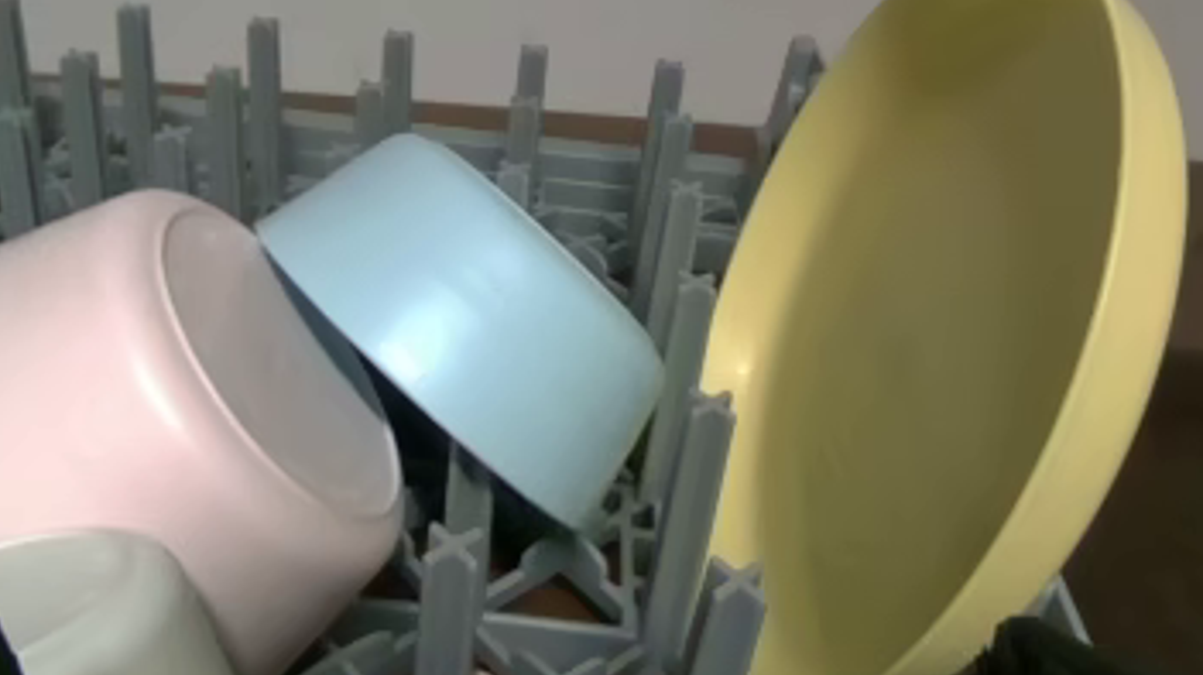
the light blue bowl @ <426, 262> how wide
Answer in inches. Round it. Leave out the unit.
2
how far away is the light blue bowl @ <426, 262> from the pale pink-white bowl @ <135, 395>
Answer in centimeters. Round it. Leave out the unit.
7
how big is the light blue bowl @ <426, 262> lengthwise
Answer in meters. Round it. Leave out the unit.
0.10
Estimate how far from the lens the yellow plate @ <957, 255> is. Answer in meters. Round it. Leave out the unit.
0.27
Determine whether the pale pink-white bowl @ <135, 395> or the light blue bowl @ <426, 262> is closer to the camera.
pale pink-white bowl
